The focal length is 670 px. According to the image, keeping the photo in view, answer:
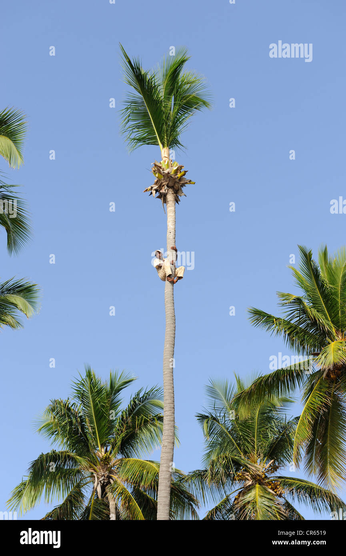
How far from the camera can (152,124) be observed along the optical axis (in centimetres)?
1980

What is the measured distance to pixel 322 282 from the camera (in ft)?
67.9

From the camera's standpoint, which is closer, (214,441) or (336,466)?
(336,466)

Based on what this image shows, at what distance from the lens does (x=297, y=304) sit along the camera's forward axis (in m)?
20.1

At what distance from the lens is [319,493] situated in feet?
67.8

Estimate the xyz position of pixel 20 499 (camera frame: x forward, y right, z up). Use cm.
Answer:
(2070, -472, -682)

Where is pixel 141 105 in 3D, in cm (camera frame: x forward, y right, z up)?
(2002, -94, 516)

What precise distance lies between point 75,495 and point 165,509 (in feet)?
23.5

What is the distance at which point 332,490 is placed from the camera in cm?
1870

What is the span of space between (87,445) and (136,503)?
3.18m

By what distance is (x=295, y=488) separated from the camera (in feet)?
69.5

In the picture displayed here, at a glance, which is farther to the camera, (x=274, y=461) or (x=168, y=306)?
(x=274, y=461)

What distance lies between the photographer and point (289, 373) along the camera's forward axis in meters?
20.3

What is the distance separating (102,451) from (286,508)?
6127 mm

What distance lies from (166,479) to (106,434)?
7.22 metres

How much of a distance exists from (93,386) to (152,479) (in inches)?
162

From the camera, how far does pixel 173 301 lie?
17.5 m

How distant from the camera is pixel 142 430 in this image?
71.1ft

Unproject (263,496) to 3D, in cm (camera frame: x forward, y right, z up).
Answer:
(1933, 261, -630)

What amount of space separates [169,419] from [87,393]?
6918 millimetres
